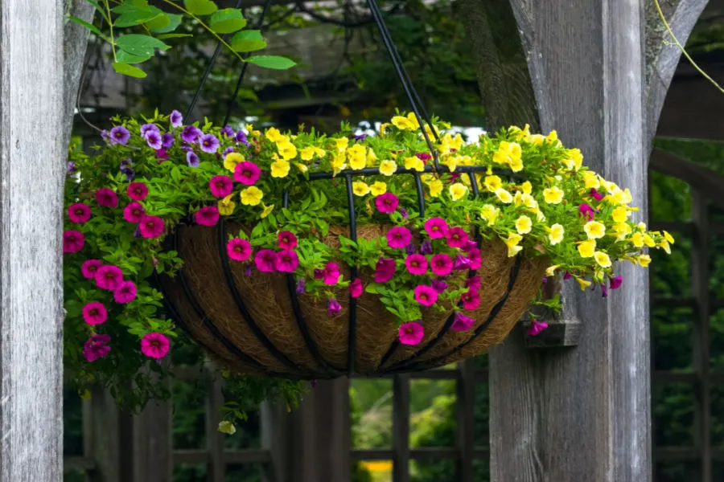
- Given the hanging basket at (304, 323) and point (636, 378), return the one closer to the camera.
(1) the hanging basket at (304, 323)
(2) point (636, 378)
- 1
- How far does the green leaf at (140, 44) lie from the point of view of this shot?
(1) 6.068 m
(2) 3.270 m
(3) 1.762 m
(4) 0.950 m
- 3
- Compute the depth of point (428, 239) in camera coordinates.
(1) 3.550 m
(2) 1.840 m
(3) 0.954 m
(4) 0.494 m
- 2
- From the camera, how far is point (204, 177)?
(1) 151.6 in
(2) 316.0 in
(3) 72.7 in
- 3
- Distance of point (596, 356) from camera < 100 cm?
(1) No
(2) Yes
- 1
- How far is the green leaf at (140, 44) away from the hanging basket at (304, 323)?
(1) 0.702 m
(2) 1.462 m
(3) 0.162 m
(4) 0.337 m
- 4
